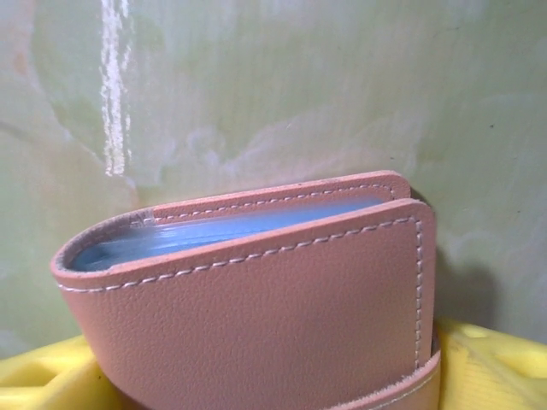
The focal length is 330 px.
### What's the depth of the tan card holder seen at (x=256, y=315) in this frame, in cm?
6.0 cm

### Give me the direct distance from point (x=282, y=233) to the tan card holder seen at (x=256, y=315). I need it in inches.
0.6 in

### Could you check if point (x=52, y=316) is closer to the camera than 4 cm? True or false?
False

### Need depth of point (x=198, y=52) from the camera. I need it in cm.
6.6 cm

